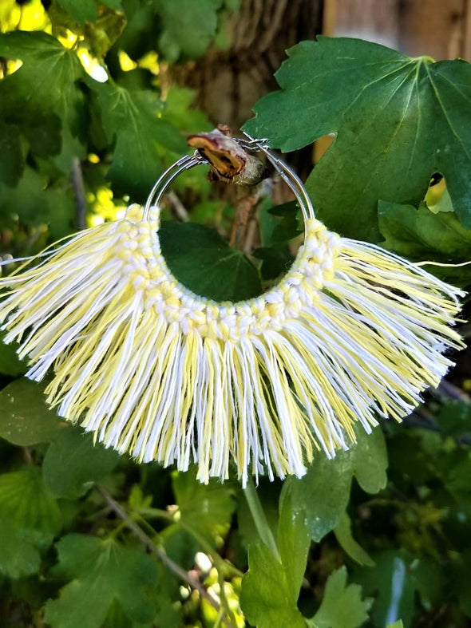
lens-to-green leaf at (135, 137) distance - 22 centimeters
camera range to pixel (255, 9) - 33 centimeters
distance the silver hoop wire at (248, 147) to the green leaf at (135, 137) - 4 centimeters
farther from lens, the brown twig at (79, 193) or the silver hoop wire at (248, 147) - the brown twig
